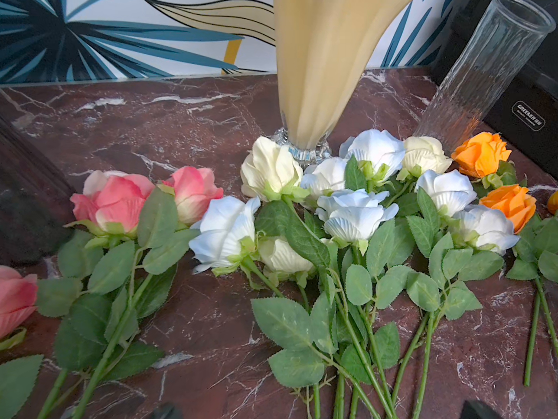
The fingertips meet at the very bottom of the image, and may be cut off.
1. After going 0.31 m forward, am I still short of the pink flower at <193, 181>? Write 1 for yes and 0 for no.
0
2. Along the gripper's pointing direction, how far is the fingertip plane from the orange tulip at <508, 199>?
Around 0.307 m.
3. In the wrist camera image, what side-to-side and up-down translation aligns the tool tip with the pink flower at <193, 181>?
Left by 0.132 m and up by 0.010 m.
4. Checking alignment with the orange tulip at <508, 199>: does the arm go left or right?
Right.
